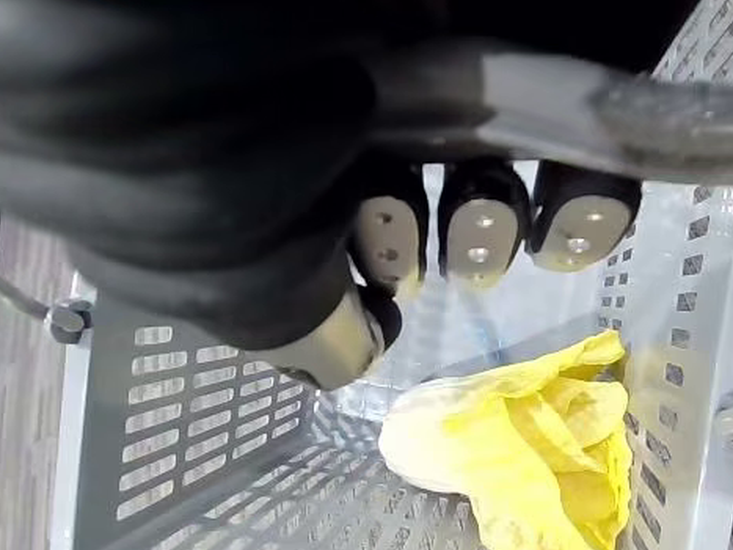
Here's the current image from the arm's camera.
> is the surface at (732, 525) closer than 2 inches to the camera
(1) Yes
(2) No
2
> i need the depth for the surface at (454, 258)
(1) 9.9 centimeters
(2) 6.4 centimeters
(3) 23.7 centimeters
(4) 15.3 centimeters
1
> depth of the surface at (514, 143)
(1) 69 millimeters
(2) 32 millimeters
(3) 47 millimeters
1
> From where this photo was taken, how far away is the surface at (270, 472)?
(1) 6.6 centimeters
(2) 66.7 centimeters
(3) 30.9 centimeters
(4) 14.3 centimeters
3
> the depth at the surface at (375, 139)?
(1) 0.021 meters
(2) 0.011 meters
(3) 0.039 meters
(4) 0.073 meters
4
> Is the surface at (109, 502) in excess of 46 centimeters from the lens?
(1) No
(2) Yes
1
